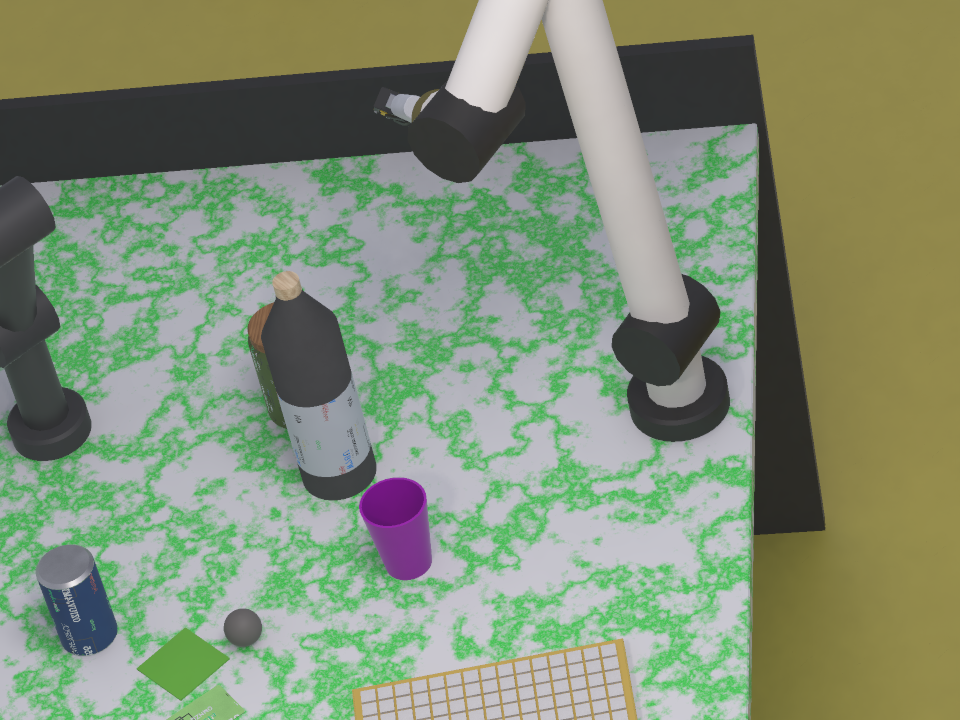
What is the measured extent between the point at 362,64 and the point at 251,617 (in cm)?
205.3

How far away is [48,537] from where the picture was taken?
4.28m

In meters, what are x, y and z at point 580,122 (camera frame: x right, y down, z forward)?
(0.107, -0.254, 3.941)

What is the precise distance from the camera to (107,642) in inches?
162.78

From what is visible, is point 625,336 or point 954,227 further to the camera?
point 954,227

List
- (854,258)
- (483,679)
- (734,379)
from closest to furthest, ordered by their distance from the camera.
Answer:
(483,679) < (734,379) < (854,258)

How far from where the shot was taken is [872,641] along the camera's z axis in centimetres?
495.6

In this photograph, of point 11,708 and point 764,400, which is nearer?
point 11,708

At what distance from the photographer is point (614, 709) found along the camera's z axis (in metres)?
3.94

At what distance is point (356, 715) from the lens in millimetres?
3994

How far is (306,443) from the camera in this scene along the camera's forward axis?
4186mm

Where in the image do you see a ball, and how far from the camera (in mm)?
[242,627], 4081 mm

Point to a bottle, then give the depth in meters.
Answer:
[317,393], 4.125 meters

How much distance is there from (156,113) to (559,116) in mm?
507

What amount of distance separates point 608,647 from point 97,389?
2.613 ft

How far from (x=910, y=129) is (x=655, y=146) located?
1167 mm

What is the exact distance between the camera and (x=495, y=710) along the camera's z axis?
396.3cm

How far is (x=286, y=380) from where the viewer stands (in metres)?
4.12

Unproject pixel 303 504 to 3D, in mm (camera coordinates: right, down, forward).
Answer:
(-203, 167, 4251)
